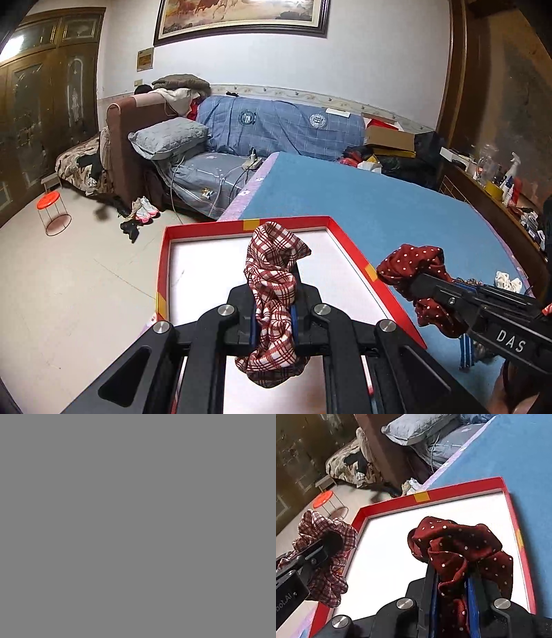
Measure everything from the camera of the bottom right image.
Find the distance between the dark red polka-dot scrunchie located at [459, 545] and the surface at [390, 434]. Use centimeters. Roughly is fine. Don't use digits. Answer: One hundred sixty-eight centimetres.
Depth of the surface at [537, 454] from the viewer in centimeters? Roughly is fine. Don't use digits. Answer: Thirty-five centimetres.
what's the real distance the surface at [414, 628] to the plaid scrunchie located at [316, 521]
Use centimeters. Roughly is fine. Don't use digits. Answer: Fourteen centimetres.
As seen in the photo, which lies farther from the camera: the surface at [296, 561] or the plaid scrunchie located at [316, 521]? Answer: The plaid scrunchie located at [316, 521].
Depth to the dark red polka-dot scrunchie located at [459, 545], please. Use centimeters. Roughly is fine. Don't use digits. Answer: Eleven centimetres.
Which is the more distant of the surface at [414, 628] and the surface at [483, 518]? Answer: The surface at [483, 518].
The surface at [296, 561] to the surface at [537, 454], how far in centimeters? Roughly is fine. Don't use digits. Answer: Forty-two centimetres.
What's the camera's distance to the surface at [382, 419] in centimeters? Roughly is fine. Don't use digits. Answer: One hundred fifty-nine centimetres.
